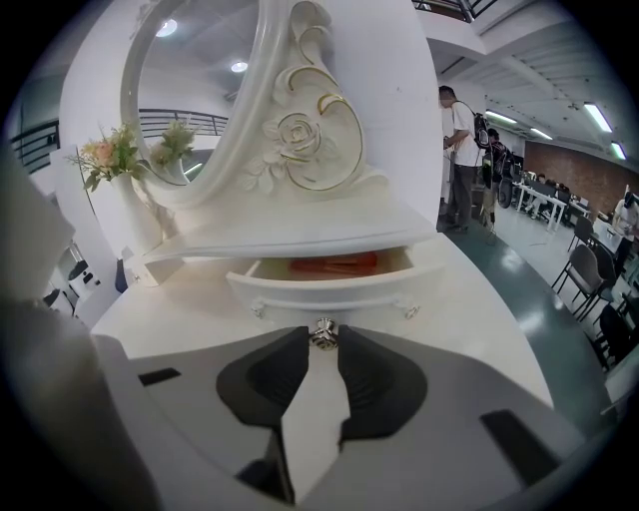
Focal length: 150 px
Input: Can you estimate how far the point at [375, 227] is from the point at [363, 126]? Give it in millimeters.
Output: Approx. 179 mm.
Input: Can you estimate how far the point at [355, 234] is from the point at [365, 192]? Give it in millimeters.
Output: Approx. 129 mm.
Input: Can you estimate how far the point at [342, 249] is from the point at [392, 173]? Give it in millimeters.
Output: Approx. 190 mm.
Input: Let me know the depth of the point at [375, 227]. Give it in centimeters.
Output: Approx. 12.1 cm.
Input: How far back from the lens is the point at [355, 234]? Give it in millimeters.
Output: Approx. 116 mm.
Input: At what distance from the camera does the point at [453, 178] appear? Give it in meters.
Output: Approx. 1.973 m.
